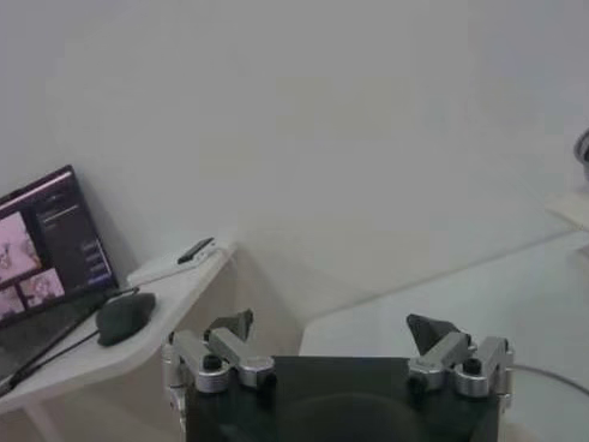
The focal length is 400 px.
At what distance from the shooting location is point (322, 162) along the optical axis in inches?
26.71

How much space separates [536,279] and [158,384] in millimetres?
782

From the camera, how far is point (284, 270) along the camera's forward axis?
2.461 feet

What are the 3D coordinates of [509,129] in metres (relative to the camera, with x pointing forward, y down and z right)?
(0.600, -0.144, 0.338)

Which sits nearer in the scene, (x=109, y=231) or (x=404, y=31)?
(x=404, y=31)

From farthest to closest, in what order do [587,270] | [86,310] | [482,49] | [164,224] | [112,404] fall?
[112,404], [164,224], [86,310], [482,49], [587,270]

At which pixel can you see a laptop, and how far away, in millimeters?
(20, 257), 822 millimeters

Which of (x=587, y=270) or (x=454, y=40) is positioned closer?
(x=587, y=270)

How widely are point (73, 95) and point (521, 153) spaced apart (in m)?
0.79

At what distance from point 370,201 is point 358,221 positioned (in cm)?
4.2

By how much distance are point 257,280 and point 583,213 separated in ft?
1.86

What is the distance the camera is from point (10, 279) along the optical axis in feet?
2.75

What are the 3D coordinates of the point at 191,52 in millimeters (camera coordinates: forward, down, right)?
(672, -283, -173)

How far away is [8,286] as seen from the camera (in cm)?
84.0

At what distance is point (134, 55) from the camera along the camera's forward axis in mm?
696

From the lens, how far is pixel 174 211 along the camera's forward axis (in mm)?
767

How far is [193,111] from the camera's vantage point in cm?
70.1

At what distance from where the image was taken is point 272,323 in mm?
787
